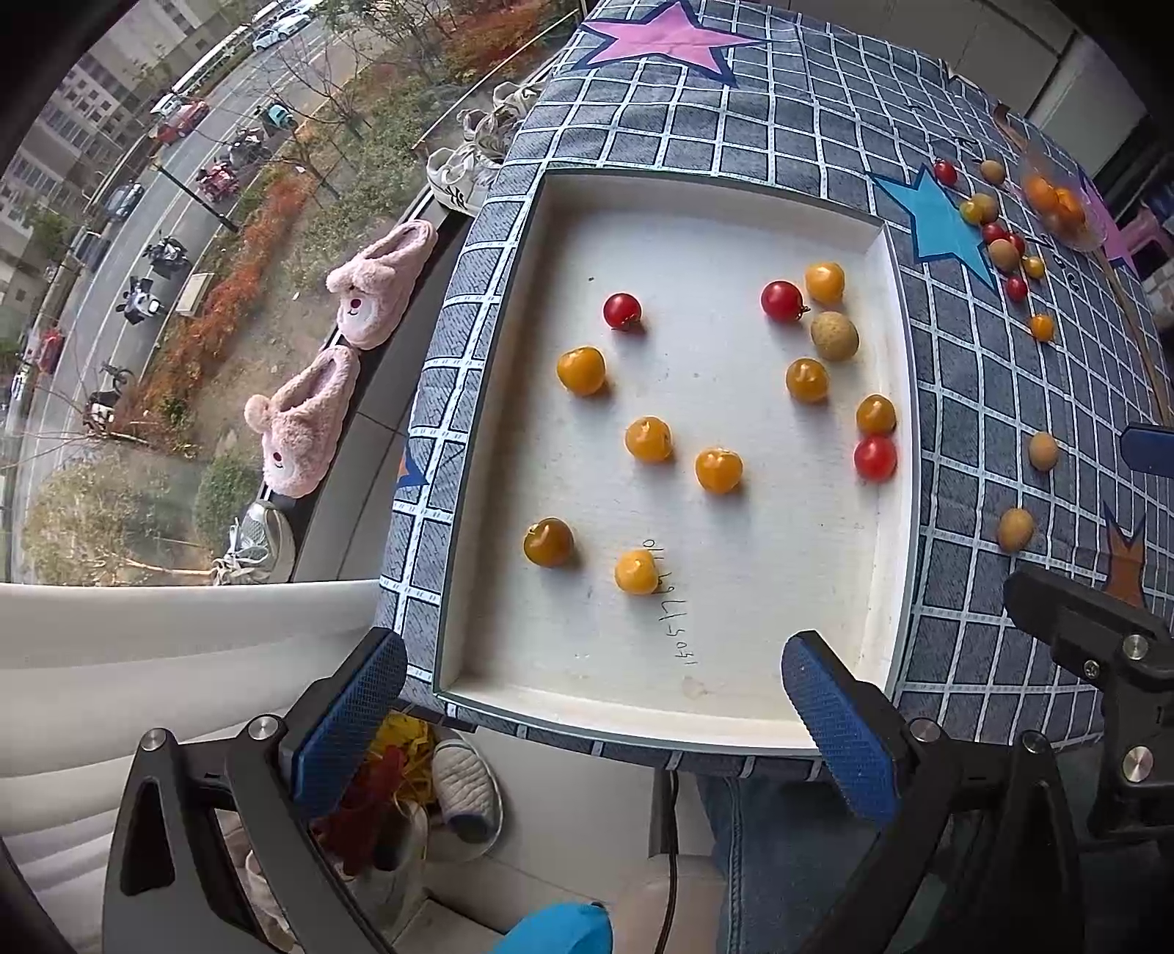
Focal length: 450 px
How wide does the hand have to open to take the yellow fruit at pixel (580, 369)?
Roughly 0.9 inches
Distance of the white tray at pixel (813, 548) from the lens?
Roughly 8.2 inches
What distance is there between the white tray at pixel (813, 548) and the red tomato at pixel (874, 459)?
Roughly 2.2 inches
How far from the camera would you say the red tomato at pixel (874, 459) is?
Roughly 7.6 inches
